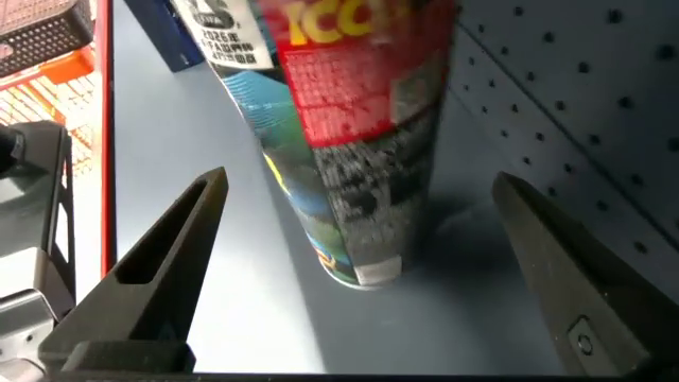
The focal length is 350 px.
If I'm looking through this camera, how far away is the spot at pixel (x=353, y=91)?

7.5 cm

If I'm looking through this camera, how far away is the spot at pixel (x=267, y=213)?

25.9 cm

If I'm looking through this camera, how far away is the spot at pixel (x=372, y=53)?

6.7 cm

If I'm looking through this camera, how far away is the spot at pixel (x=640, y=53)?

13.5 cm

